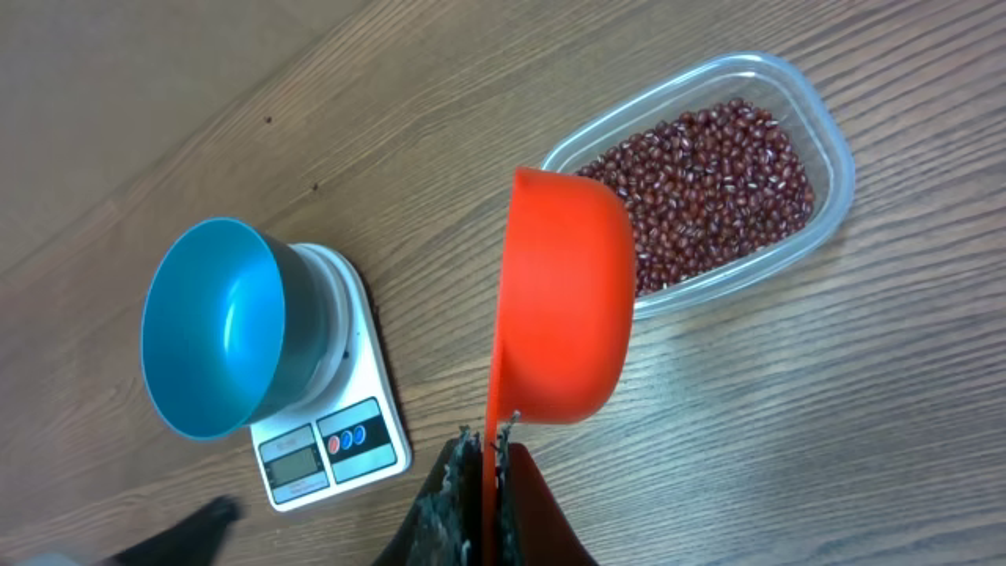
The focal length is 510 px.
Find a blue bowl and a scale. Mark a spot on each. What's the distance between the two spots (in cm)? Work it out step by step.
Blue bowl: at (236, 321), depth ≈ 45.6 cm
Scale: at (330, 442), depth ≈ 42.2 cm
Difference across the image ≈ 13.7 cm
Depth difference = 45.6 − 42.2 = 3.4 cm
Straight-line distance = √(difference across the image² + depth difference²) = √(13.7² + 3.4²) = 14.1 cm
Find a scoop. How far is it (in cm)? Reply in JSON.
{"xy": [568, 274], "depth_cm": 9.2}
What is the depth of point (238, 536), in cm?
48.0
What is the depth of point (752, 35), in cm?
33.9
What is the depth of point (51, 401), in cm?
65.3
